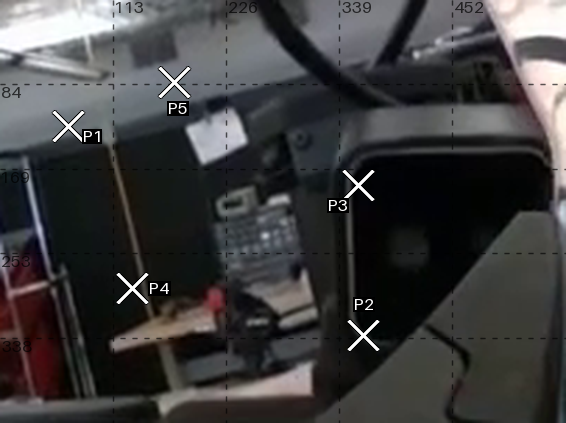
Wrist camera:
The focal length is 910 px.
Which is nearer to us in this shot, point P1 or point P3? point P3
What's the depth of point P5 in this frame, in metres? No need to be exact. approximately 5.0 m
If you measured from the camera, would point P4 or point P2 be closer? point P2
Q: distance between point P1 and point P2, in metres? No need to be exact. approximately 5.0 m
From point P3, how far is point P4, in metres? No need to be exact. approximately 4.6 m
